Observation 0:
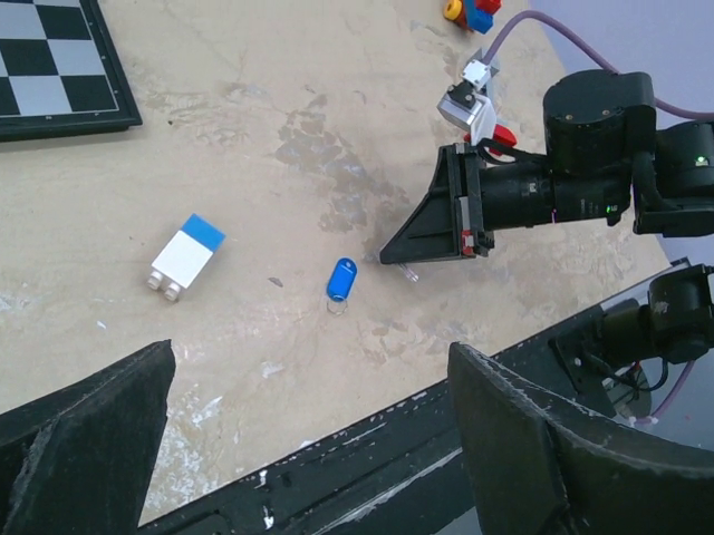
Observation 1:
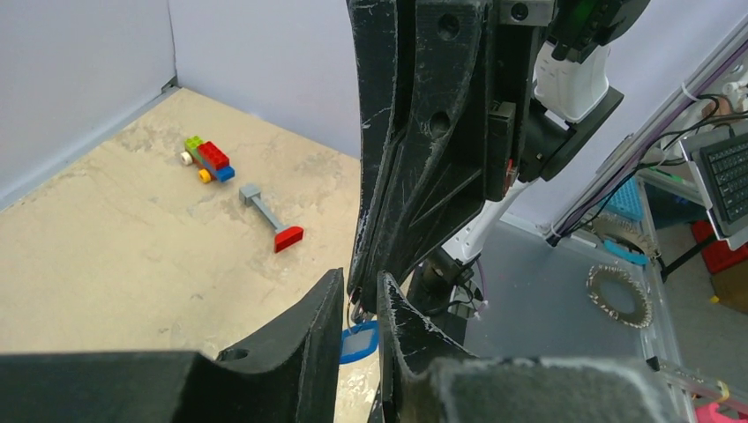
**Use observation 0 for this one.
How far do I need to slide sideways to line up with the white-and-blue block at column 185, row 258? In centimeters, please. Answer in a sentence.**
The sideways correction needed to align the end effector with the white-and-blue block at column 185, row 258 is 11cm to the left.

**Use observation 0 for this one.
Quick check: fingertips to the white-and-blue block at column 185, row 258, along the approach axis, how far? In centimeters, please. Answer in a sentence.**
The forward offset of the white-and-blue block at column 185, row 258 from the gripper's fingertips along the gripper's pointing direction is 17cm.

